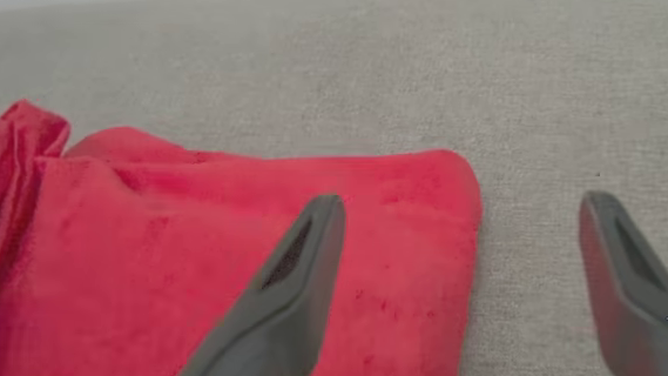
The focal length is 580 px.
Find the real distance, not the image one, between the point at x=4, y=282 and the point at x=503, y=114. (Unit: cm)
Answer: 21.5 cm
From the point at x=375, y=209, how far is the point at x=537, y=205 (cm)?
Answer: 7.4 cm
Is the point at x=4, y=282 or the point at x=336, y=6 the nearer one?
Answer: the point at x=4, y=282
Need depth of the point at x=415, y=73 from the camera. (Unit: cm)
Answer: 32.4 cm
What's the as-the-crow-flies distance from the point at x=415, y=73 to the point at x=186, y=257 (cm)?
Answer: 17.3 cm
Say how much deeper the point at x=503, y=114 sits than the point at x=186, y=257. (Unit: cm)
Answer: 7.6 cm
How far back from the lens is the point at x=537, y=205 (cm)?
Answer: 23.9 cm
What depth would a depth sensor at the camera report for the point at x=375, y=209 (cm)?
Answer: 21.6 cm
